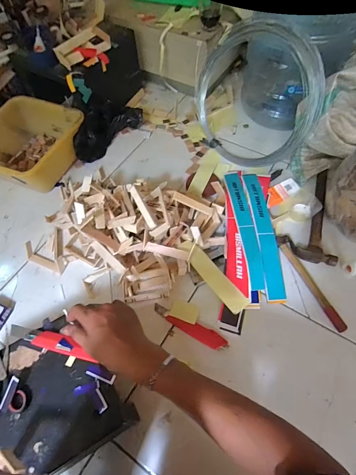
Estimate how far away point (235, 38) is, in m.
0.700
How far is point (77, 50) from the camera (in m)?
0.749
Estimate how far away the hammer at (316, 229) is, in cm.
70.3
